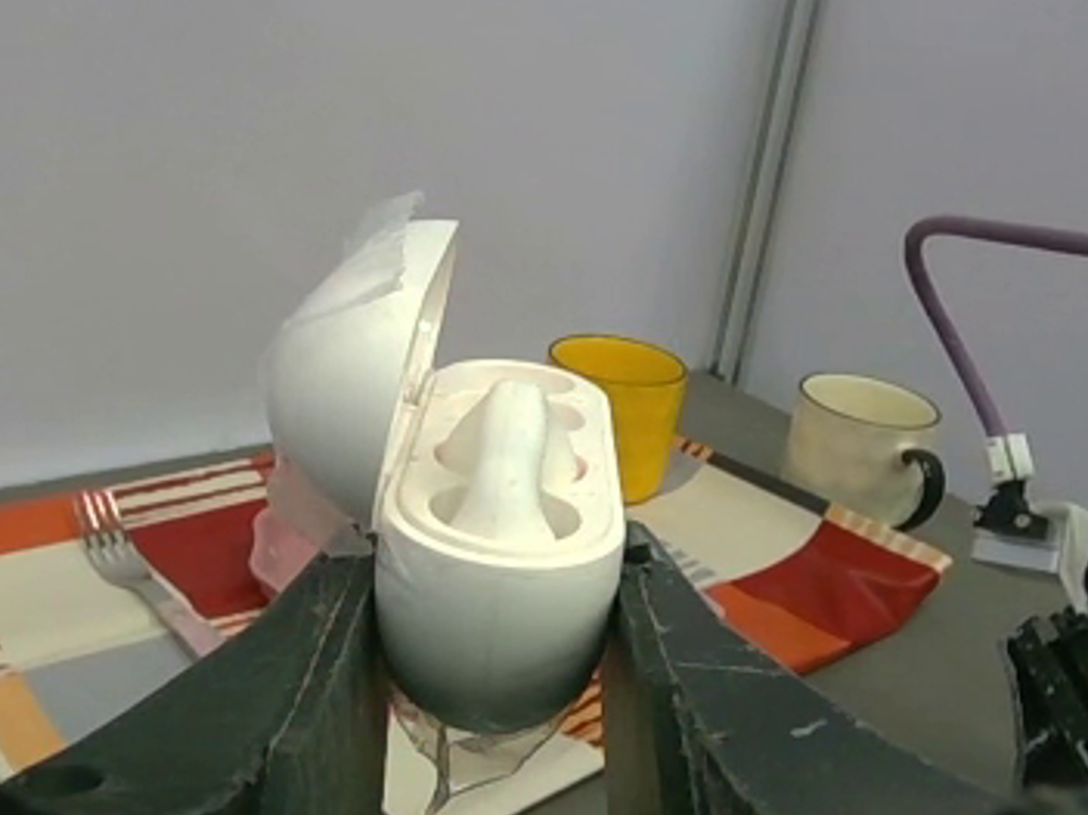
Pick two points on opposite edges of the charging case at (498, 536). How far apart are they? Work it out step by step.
Real span ≈ 5.1 cm
Opposite edges: (351, 254), (579, 691)
Apparent span = √((579 - 351)² + (691 - 254)²) = 493 px
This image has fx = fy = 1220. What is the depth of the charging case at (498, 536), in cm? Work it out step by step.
Distance = focal length × real span / apparent span = 1220 × 5.1 / 493 = 12.6 cm
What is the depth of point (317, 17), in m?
0.74
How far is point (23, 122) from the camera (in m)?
0.66
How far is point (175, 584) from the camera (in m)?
0.62
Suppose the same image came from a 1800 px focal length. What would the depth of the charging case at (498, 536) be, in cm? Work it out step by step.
Distance = focal length × real span / apparent span = 1800 × 5.1 / 493 = 18.6 cm
